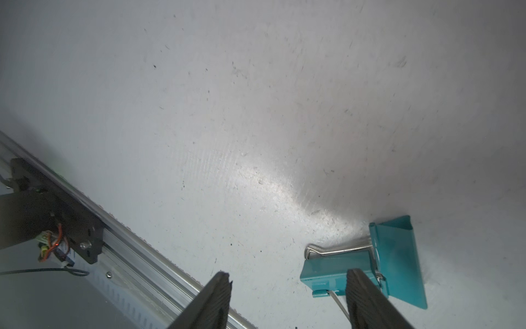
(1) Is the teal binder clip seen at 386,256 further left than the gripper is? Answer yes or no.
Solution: No
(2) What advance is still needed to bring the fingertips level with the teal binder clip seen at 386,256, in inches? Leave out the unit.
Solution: 0.8
